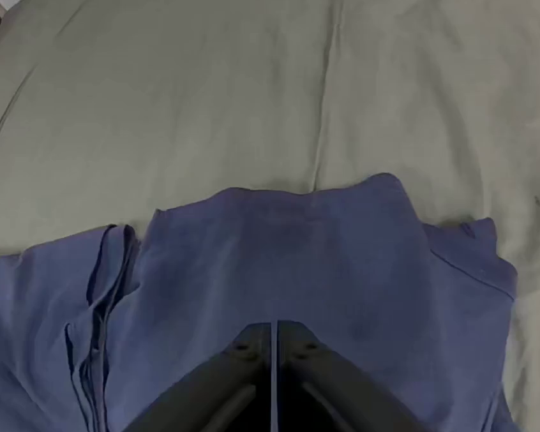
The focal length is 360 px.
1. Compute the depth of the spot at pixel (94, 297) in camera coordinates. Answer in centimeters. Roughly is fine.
23 centimeters
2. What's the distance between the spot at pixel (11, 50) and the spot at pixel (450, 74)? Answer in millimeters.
825 millimeters
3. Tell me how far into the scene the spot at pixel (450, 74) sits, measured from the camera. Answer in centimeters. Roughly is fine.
22 centimeters
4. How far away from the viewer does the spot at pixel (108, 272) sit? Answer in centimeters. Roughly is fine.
24 centimeters
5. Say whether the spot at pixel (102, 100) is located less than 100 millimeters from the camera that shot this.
no
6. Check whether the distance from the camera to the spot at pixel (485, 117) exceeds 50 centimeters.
no
